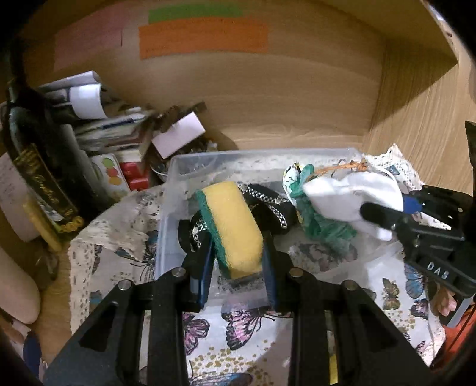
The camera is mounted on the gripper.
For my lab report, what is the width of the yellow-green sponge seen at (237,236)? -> 2.9 cm
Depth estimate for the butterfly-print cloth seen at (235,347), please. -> 11.4 cm
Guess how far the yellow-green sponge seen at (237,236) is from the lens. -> 10.9 cm
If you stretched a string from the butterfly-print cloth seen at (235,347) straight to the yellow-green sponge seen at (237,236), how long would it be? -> 10.7 cm
